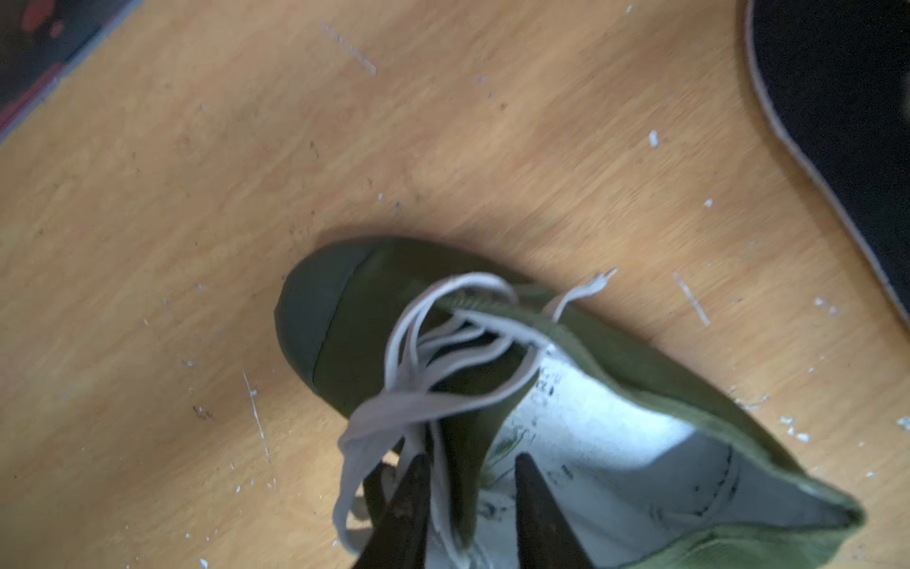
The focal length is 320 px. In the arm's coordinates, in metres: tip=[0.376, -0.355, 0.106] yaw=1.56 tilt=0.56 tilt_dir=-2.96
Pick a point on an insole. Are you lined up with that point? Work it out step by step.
Insole: at (829, 50)
Going straight down, the gripper lands at: (483, 392)
Gap right in the picture: about 0.178 m
Gap up in the picture: about 0.167 m
Picture right, in the arm's axes = (cos(yaw), sin(yaw)) = (cos(1.56), sin(1.56)) = (0.011, 1.000)
Picture up, in the arm's axes = (-sin(yaw), cos(yaw)) = (-1.000, 0.011)
Move = gap right * picture right + gap up * picture up = 0.178 * (0.011, 1.000) + 0.167 * (-1.000, 0.011) = (-0.165, 0.180) m
Target = tip + move = (0.376, -0.355) + (-0.165, 0.180) = (0.211, -0.175) m
Distance to move = sqrt((-0.165)^2 + 0.180^2) = 0.244 m
Lined up (within 0.02 m)? 0.244 >= 0.02, so no
